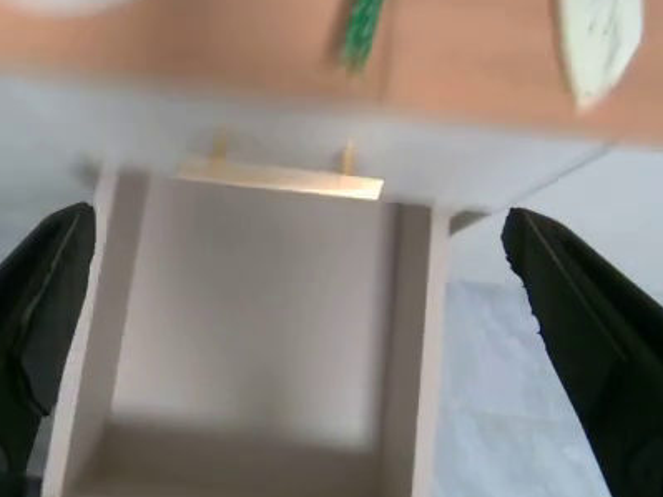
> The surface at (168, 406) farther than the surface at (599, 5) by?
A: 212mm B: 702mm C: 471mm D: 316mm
D: 316mm
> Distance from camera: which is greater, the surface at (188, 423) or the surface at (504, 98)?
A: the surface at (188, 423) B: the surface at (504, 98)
A: the surface at (188, 423)
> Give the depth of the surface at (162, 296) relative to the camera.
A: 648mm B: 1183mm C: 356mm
A: 648mm
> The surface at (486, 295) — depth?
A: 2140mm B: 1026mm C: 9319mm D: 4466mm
B: 1026mm
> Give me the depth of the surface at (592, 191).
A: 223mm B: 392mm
B: 392mm
